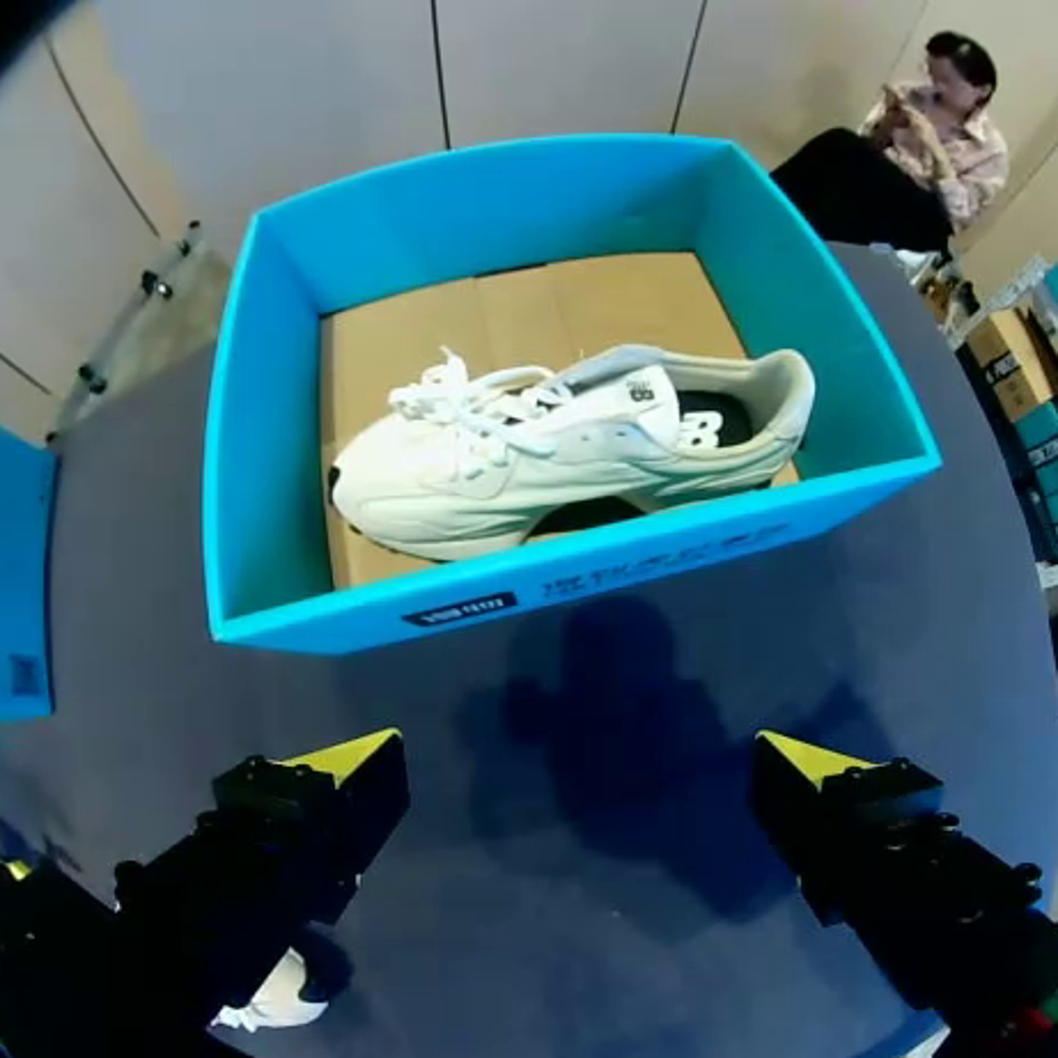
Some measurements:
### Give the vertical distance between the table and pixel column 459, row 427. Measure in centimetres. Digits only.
9.0

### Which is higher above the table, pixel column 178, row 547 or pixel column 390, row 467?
pixel column 390, row 467

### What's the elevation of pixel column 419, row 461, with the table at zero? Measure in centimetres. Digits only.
7.6

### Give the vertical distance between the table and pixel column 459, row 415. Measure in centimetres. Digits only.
9.4

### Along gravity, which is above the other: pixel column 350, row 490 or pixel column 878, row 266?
pixel column 350, row 490

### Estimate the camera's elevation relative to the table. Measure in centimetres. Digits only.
31.7

